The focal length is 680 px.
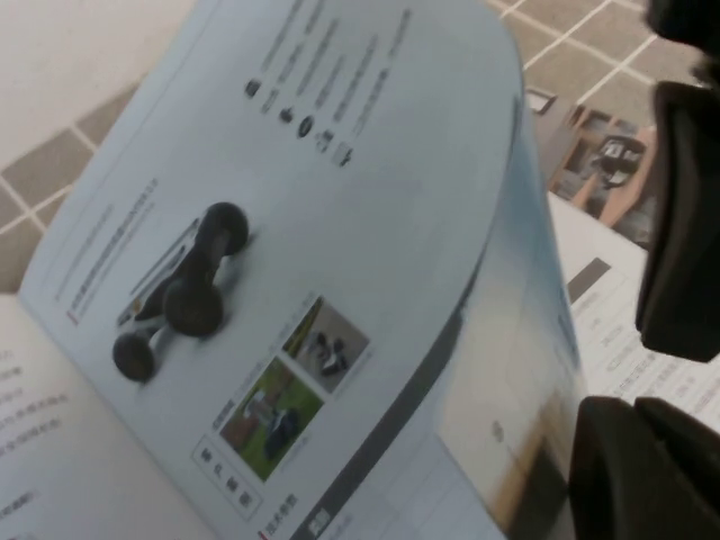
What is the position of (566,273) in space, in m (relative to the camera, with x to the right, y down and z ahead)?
(0.091, -0.002, 0.295)

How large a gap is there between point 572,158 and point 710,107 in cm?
17.8

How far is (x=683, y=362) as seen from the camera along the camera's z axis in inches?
10.54

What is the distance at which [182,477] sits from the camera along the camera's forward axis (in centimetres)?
25.6

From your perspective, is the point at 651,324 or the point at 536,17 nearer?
the point at 651,324

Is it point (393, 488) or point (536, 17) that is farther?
point (536, 17)

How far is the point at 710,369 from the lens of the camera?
26.6 centimetres

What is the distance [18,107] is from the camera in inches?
14.44

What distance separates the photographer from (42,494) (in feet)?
0.79

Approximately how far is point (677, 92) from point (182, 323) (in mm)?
187

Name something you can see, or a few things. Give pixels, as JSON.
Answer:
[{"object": "page", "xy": [339, 225]}]

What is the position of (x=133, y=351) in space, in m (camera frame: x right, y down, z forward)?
(-0.089, 0.029, 0.274)

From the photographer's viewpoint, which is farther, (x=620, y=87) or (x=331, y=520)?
(x=620, y=87)

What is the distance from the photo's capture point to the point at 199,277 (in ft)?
0.86

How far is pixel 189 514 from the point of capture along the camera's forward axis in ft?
0.82

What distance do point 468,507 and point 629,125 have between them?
227 mm

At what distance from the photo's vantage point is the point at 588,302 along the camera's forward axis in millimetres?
286
